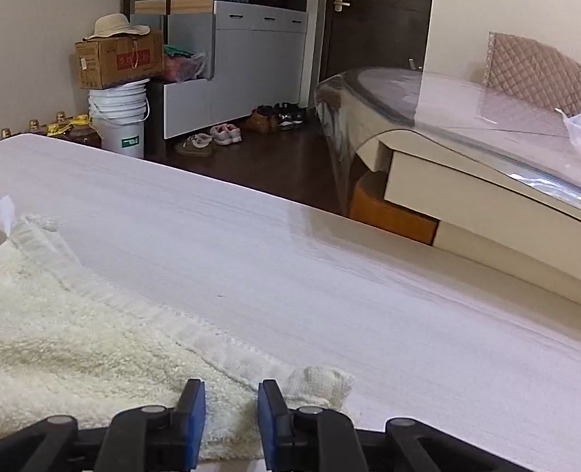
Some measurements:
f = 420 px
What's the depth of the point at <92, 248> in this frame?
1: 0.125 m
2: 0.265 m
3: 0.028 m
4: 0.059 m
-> 2
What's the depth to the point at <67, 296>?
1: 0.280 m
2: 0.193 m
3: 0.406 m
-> 2
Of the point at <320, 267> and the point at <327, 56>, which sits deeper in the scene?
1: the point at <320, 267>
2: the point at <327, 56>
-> 2
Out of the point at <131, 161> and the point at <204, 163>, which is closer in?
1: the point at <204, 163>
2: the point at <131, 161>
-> 2
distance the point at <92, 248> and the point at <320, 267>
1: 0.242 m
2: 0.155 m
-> 2
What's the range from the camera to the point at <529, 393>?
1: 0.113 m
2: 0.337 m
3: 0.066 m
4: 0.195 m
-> 4
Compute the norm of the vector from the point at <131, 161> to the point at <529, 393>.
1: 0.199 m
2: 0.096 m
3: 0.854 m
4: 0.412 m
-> 4
